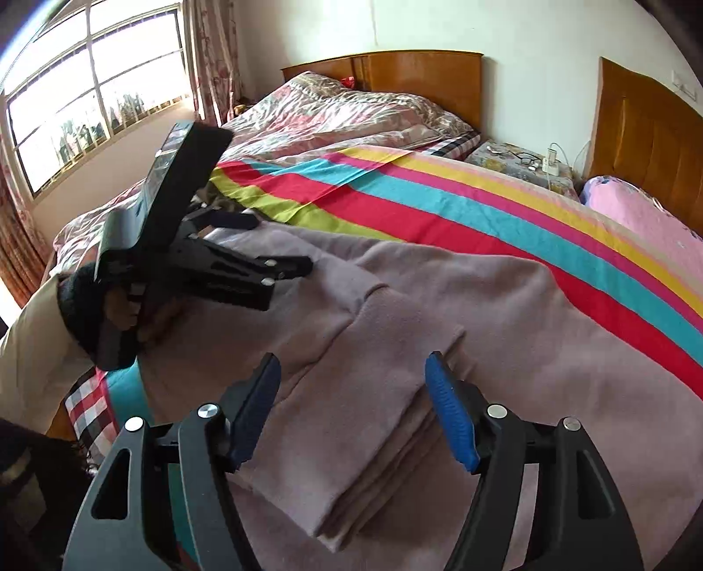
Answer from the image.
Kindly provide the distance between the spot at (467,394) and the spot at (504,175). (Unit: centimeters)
~40.8 centimeters

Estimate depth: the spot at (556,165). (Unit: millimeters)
~851 millimeters

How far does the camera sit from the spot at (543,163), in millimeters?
~888 millimeters

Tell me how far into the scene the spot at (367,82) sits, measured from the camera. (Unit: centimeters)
~132.0 centimeters

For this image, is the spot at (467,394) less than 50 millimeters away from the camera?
No

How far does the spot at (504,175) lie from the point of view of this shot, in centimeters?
~35.8 centimeters

